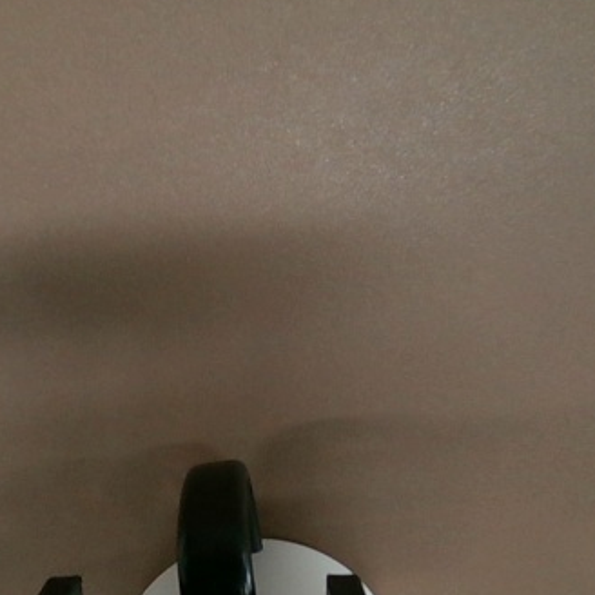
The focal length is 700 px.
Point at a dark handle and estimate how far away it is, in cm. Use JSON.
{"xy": [218, 568], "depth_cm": 15.0}
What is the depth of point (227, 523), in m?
0.157
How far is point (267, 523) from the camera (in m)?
0.222
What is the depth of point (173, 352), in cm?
21.2
